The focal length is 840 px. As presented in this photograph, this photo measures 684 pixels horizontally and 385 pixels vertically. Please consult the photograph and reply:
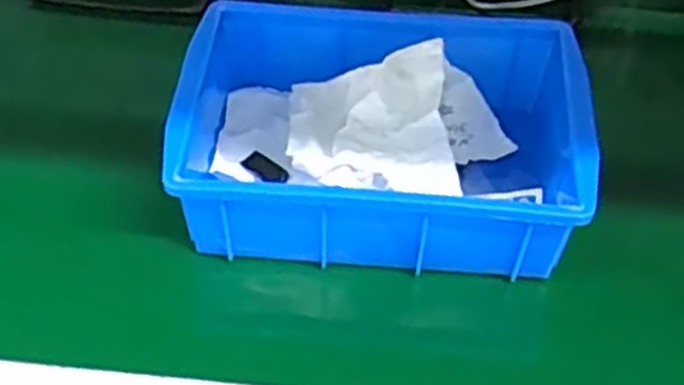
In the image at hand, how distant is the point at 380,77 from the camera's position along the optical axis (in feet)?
1.412

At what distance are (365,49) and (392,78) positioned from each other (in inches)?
1.68

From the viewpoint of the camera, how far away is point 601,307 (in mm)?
646

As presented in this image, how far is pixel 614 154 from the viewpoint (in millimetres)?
649

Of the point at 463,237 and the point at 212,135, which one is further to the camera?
the point at 212,135

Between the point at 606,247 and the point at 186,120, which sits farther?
the point at 606,247

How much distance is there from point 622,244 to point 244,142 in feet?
1.081

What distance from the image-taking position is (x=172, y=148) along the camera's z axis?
387mm

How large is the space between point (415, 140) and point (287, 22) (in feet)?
0.331

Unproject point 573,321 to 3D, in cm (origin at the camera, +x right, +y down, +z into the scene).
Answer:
(18.4, 10.3, 66.2)

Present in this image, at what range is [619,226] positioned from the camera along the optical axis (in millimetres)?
641

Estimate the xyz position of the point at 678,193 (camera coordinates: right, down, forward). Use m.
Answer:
(0.242, 0.000, 0.604)

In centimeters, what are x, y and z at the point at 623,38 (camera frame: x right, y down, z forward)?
(21.5, -11.7, 64.3)

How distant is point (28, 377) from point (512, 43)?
301 millimetres

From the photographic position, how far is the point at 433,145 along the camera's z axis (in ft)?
1.414

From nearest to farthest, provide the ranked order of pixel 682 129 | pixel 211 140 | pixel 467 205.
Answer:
1. pixel 467 205
2. pixel 211 140
3. pixel 682 129

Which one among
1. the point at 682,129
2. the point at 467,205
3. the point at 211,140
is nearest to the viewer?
the point at 467,205

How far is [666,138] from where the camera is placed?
2.014 ft

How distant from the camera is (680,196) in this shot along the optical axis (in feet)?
1.971

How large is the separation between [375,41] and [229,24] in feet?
0.264

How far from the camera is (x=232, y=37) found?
1.517 feet

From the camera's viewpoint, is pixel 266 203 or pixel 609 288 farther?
pixel 609 288
